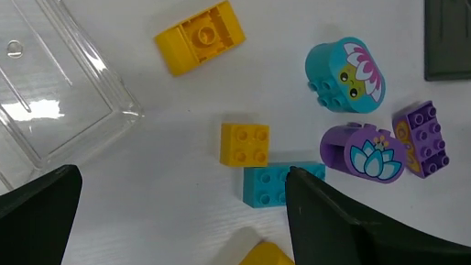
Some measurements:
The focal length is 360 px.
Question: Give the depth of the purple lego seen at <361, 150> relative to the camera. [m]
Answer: The camera is separated from the purple lego seen at <361, 150> by 0.282m.

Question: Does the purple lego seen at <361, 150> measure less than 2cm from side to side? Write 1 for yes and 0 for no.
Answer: 0

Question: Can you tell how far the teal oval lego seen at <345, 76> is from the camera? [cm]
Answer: In camera coordinates, the teal oval lego seen at <345, 76> has a depth of 27.2cm.

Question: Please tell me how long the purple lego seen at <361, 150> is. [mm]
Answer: The estimate for the length of the purple lego seen at <361, 150> is 69mm.

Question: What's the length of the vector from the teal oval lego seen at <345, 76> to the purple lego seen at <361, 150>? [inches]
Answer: The teal oval lego seen at <345, 76> and the purple lego seen at <361, 150> are 2.4in apart.

